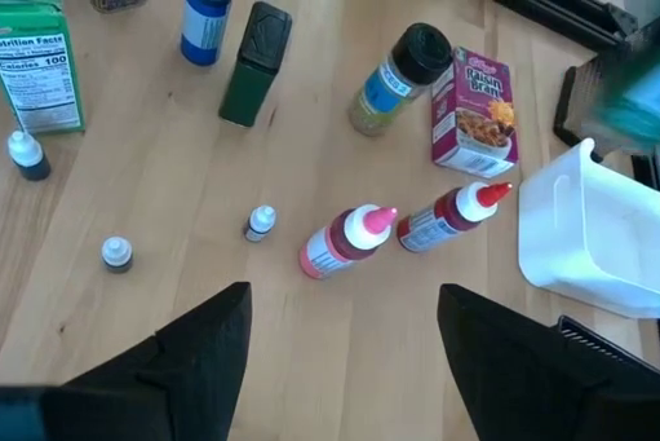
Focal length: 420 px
the small raisin-bran box width estimate	8.3 centimeters.
